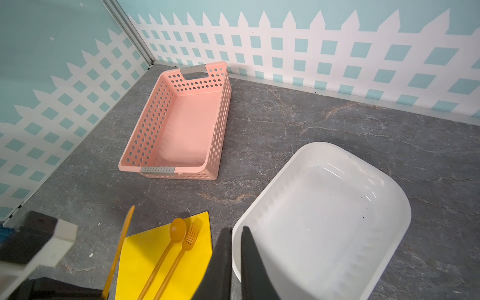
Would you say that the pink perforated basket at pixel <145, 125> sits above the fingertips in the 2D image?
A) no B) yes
B)
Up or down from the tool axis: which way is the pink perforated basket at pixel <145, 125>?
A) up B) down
B)
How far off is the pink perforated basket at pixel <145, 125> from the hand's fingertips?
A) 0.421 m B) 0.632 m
A)
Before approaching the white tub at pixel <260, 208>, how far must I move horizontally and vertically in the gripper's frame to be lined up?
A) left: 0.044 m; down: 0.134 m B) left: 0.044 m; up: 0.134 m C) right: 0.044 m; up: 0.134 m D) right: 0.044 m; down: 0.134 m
D)
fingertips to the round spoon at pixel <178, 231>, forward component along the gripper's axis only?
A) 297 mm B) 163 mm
B)
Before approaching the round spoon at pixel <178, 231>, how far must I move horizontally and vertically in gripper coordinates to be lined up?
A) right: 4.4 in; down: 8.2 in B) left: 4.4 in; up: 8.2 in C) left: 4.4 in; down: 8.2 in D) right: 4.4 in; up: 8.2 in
C)
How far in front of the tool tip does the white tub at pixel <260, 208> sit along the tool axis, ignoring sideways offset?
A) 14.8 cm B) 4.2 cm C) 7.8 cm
A)
